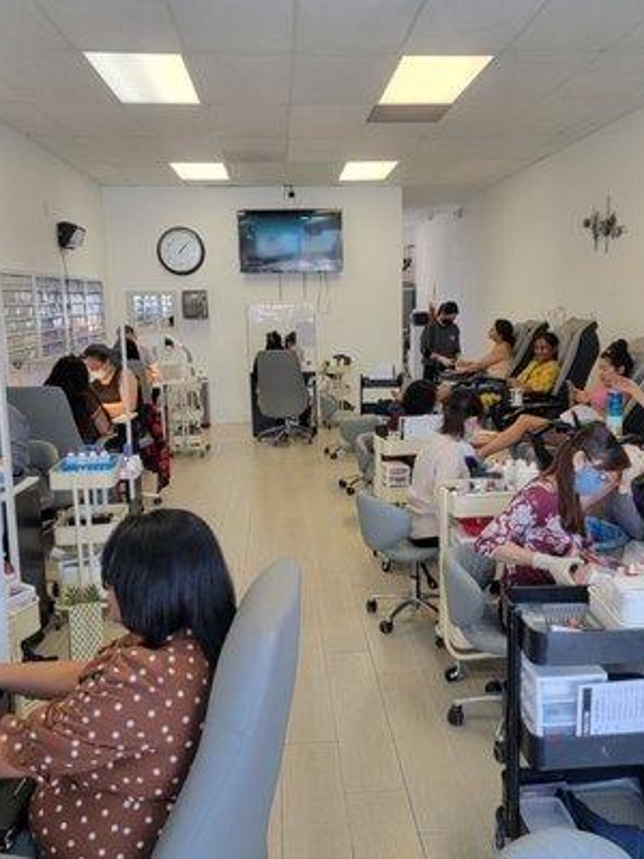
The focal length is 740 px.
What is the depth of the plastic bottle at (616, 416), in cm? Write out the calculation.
Edges: (616, 390), (612, 433)
Actual span ~ 27.0 cm
Span in pixels = sqrt((616 - 612)**2 + (433 - 390)**2) = 43 px
Depth = focal length * actual span / span in pixels = 740 * 27.0 / 43 = 464.7 cm
